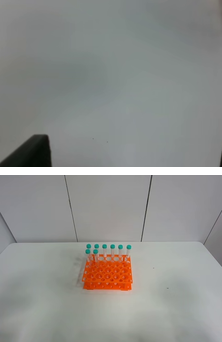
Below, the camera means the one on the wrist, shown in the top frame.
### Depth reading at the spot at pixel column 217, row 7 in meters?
0.466m

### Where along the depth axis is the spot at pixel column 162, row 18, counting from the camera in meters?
0.452m

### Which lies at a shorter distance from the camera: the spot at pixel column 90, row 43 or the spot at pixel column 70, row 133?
The spot at pixel column 70, row 133

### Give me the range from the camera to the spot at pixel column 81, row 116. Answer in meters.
0.373m

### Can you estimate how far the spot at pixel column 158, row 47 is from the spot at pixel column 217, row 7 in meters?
0.121m

